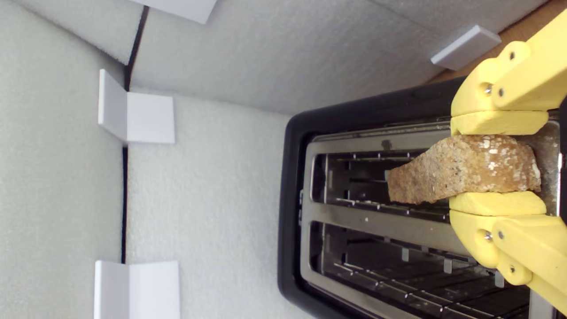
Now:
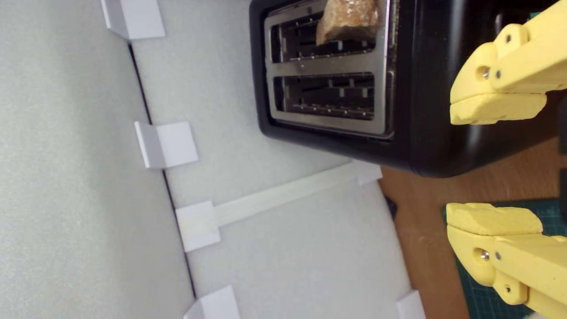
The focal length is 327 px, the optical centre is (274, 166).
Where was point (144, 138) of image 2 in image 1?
[104, 288]
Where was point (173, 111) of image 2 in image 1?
[161, 243]
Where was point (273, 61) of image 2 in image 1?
[314, 199]
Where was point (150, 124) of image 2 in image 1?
[122, 261]
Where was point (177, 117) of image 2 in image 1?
[164, 253]
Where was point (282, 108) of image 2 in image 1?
[318, 267]
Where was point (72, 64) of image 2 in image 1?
[23, 169]
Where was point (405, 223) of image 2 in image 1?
out of view
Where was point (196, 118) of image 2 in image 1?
[190, 256]
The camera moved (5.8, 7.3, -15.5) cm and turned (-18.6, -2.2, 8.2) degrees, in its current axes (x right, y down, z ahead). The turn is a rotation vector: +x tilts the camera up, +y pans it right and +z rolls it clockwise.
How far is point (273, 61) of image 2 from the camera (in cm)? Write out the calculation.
In image 1: (314, 199)
Lens distortion: small
Without the rotation = (314, 199) rotated by (18.6, 2.2, -8.2) degrees = (325, 84)
Disparity in x = 325 - 273 = 52 px
Pixels from centre = 325 - 274 = 51 px
Depth = (focal length * move right - pixels from centre * move ahead) / disparity = (327 * 5.8 - 51 * (-15.5)) / 52 = (1896.6 - (-790.5)) / 52 = 2687.1 / 52 = 51.7 cm
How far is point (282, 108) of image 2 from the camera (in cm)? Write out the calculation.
In image 1: (318, 267)
Lens distortion: small
Without the rotation = (318, 267) rotated by (18.6, 2.2, -8.2) degrees = (335, 151)
Disparity in x = 335 - 282 = 53 px
Pixels from centre = 335 - 274 = 61 px
Depth = (focal length * move right - pixels from centre * move ahead) / disparity = (327 * 5.8 - 61 * (-15.5)) / 53 = (1896.6 - (-945.5)) / 53 = 2842.1 / 53 = 53.6 cm
